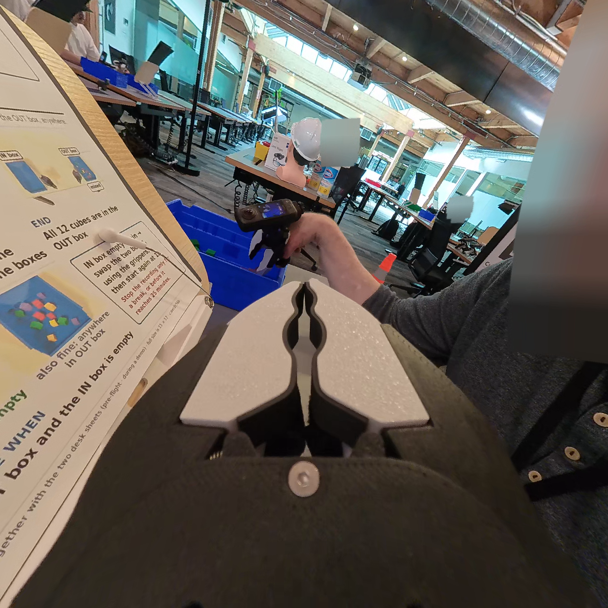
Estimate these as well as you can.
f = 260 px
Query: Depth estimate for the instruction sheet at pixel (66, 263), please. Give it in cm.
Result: About 14.4 cm
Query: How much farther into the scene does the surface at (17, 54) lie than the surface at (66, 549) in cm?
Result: About 11.3 cm
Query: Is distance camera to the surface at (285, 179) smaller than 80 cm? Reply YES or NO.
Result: NO
